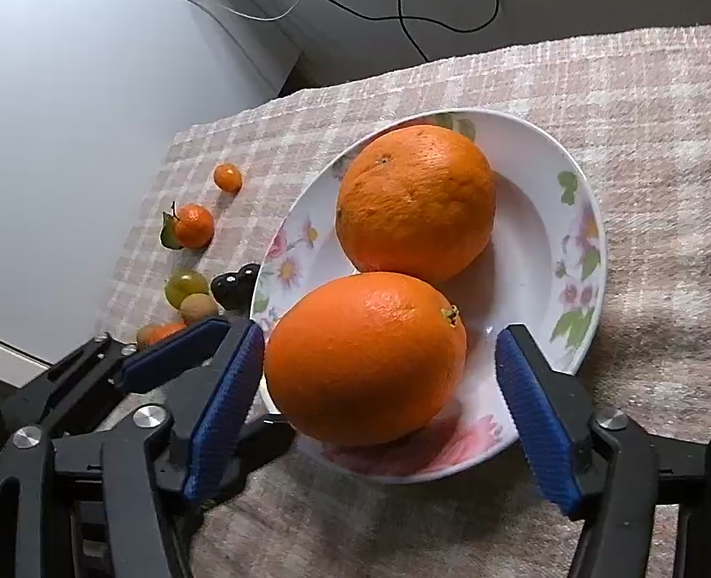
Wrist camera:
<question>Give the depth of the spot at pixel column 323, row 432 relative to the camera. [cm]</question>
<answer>15.5</answer>
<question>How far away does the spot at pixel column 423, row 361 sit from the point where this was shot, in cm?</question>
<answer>14.0</answer>
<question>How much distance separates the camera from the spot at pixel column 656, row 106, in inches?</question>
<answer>6.8</answer>
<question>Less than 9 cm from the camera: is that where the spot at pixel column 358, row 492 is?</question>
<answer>No.</answer>
